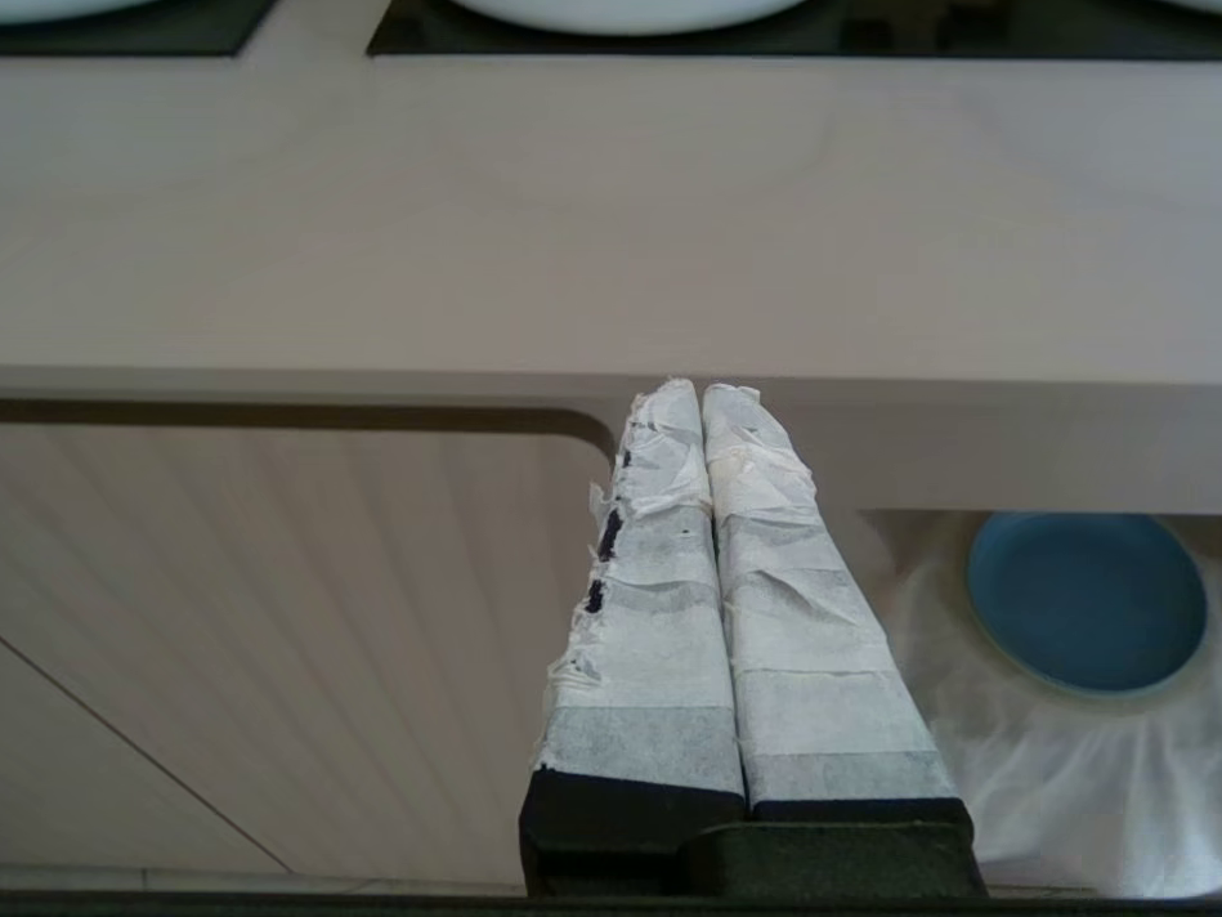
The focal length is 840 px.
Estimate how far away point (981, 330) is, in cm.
33.4
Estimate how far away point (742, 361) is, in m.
0.324
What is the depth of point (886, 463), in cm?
35.1
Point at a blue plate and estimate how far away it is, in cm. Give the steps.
Pixel: (1083, 580)
Opposite edges: (973, 601), (1206, 607)
Apparent size = √((1206 - 973)² + (607 - 601)²) = 233 px
Actual size ≈ 18.1 cm
Distance from the camera = focal length · actual size / apparent size = 840 · 18.1 / 233 = 65.3 cm
